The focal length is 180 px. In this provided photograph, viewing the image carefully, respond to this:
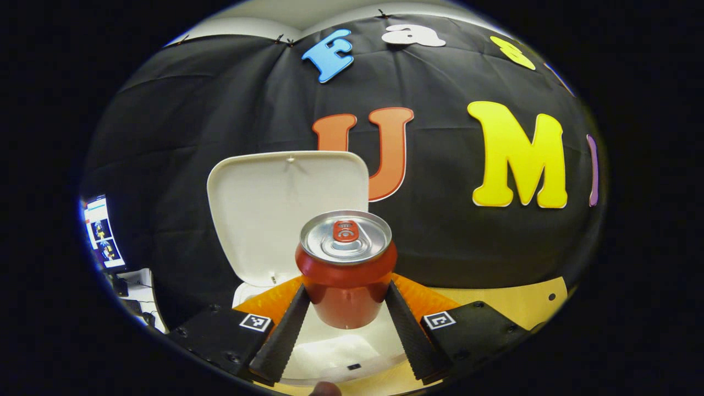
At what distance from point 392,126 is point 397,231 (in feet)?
1.030

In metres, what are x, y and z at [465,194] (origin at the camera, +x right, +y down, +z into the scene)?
(0.268, -0.022, 0.350)

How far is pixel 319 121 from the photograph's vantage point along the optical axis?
0.484 meters

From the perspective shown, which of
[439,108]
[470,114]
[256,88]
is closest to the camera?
[470,114]

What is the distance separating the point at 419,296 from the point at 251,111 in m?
0.766

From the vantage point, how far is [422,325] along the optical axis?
0.210 feet

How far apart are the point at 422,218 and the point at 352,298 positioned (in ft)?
1.207

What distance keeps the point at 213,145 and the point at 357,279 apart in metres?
0.687

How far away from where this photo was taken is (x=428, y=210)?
40.3cm

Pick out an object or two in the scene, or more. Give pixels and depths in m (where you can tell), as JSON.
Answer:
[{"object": "pop can", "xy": [346, 268], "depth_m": 0.086}, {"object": "open bin", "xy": [330, 352]}]

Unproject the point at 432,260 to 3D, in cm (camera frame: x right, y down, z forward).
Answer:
(22.3, 17.8, 42.3)

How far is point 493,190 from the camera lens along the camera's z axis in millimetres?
310

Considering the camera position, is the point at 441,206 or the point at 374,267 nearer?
the point at 374,267

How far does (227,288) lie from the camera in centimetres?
55.9

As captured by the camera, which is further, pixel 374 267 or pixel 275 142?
pixel 275 142

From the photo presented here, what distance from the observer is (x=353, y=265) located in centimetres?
8.6

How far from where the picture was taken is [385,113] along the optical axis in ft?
1.337

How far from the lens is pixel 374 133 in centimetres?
42.9
